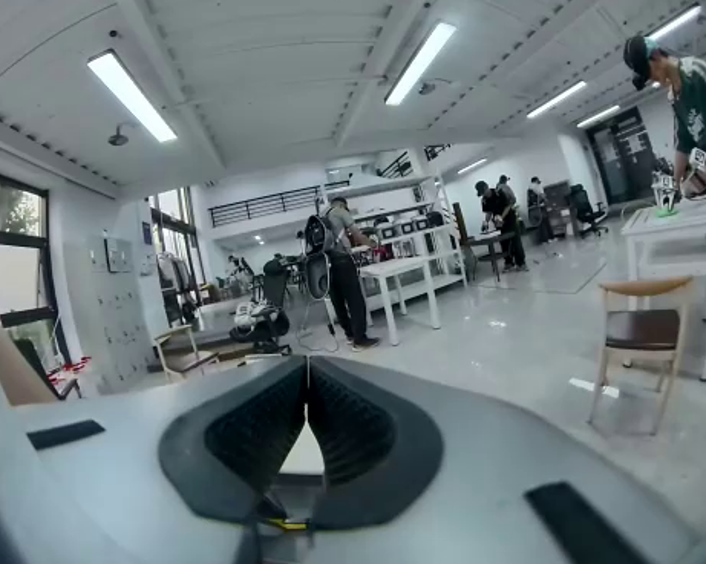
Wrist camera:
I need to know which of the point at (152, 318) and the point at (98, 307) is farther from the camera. The point at (152, 318).
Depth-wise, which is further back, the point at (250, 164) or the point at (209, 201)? The point at (209, 201).
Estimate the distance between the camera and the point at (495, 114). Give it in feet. 11.8 feet.
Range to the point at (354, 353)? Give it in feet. 7.8 feet.
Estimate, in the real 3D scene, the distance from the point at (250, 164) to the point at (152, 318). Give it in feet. 9.4 feet.
